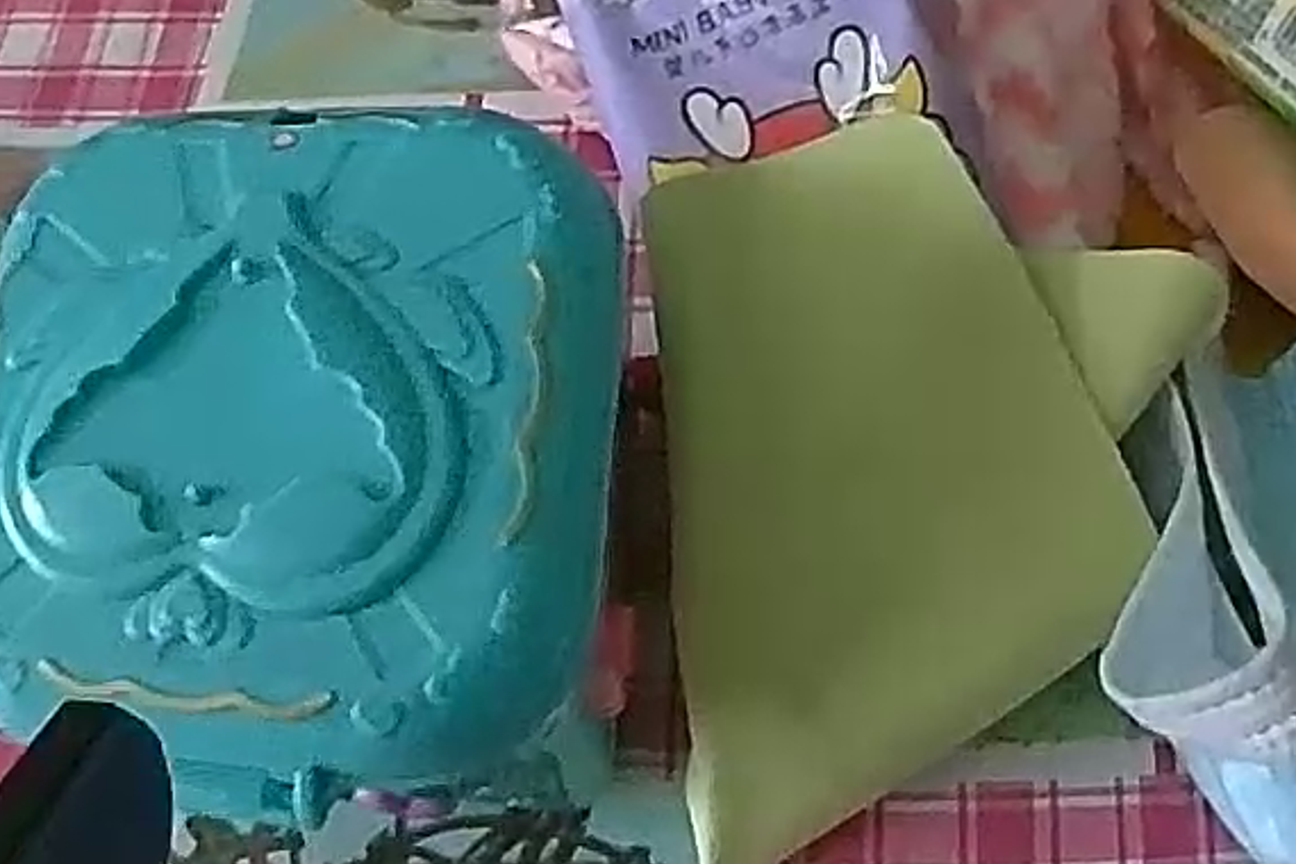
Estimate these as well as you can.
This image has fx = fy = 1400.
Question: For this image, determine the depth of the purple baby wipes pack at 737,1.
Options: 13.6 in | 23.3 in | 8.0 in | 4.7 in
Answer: 8.0 in

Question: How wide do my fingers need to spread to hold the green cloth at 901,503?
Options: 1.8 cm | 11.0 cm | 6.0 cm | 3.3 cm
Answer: 6.0 cm

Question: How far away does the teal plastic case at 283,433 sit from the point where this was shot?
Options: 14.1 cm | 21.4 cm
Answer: 14.1 cm

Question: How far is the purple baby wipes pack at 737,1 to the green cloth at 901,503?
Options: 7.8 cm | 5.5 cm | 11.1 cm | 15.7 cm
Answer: 7.8 cm

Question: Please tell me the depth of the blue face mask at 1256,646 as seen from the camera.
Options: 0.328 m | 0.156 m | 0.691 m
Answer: 0.156 m

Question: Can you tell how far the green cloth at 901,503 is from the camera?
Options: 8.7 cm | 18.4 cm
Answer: 18.4 cm

